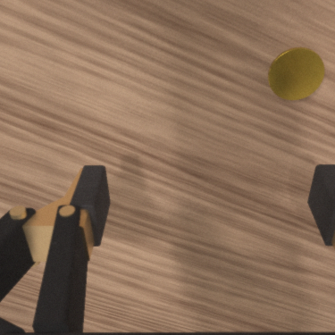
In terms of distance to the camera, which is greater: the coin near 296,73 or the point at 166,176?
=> It's the point at 166,176.
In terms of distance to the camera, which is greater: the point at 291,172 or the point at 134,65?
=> It's the point at 291,172.
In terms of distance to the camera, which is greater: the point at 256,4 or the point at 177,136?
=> It's the point at 177,136.
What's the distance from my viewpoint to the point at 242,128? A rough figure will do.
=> About 7 inches.
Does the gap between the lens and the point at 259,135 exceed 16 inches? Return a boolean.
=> False
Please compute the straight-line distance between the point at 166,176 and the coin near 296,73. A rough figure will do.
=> My estimate is 3 inches.
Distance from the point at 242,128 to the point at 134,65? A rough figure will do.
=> approx 2 inches
